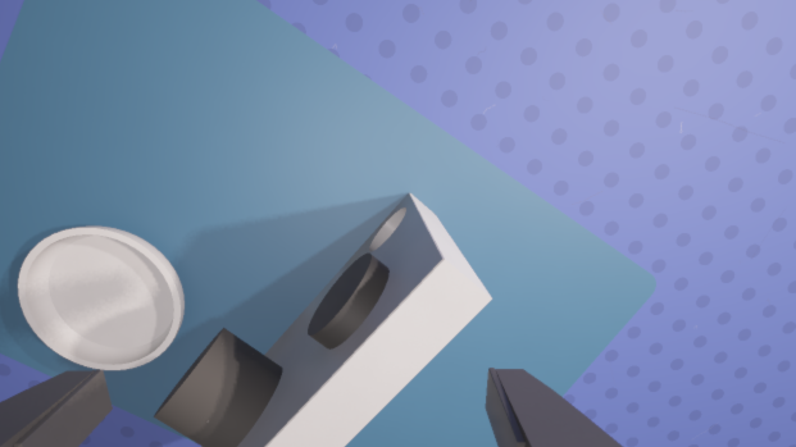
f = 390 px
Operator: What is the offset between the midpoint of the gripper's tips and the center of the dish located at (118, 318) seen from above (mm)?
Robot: 171
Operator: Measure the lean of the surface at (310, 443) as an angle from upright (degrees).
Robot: 90
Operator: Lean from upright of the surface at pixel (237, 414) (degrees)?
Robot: 61
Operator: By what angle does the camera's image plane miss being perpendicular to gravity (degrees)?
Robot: 15
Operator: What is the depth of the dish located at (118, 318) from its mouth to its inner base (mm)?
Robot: 13
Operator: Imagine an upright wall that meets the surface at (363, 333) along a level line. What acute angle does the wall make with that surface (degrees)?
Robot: 2
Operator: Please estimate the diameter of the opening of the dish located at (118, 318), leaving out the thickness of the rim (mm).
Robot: 96
